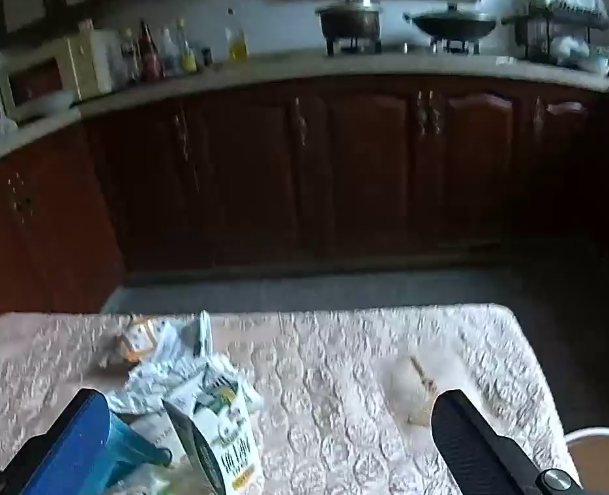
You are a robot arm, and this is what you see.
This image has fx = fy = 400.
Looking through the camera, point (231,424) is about 265 millimetres away.
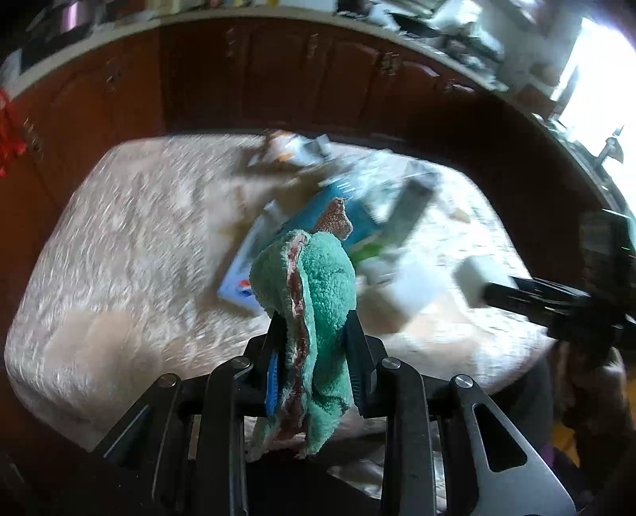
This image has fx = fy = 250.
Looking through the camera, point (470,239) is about 374 millimetres away.
